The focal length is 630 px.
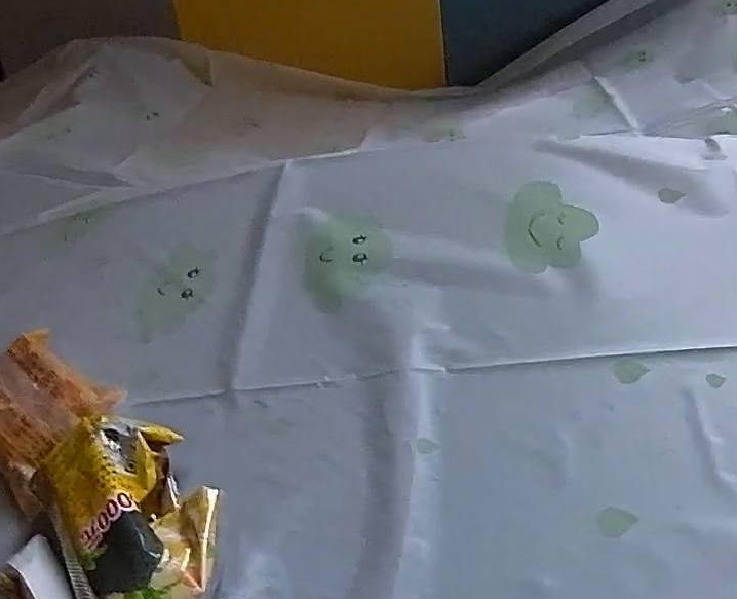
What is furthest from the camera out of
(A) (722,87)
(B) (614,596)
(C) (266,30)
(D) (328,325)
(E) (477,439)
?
(C) (266,30)

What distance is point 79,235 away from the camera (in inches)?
15.40

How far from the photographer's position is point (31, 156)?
1.969 feet

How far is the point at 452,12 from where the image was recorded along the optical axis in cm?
77.2

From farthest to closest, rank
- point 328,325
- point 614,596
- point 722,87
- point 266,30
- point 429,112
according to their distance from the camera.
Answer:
point 266,30, point 429,112, point 722,87, point 328,325, point 614,596

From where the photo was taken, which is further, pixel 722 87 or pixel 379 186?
pixel 722 87

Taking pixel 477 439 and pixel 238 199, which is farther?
pixel 238 199

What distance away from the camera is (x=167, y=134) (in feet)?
2.320

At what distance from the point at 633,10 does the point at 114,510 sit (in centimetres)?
76.2

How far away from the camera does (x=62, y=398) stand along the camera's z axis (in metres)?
0.266

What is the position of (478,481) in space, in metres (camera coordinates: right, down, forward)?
(0.038, 0.063, 0.210)

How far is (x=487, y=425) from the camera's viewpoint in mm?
225

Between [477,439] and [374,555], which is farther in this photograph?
[477,439]

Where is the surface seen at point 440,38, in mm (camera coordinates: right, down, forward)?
(82, -353, 795)

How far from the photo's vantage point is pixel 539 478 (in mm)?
205

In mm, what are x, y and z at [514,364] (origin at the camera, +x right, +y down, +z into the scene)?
(57, 25, 242)

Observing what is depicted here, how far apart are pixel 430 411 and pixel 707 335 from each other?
0.386 feet

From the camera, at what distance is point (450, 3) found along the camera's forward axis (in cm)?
76.5

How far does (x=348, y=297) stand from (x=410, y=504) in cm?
10.8

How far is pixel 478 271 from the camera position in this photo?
282mm

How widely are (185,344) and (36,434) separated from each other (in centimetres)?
8.3

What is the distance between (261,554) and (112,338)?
0.512 ft

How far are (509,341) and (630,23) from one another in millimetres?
617
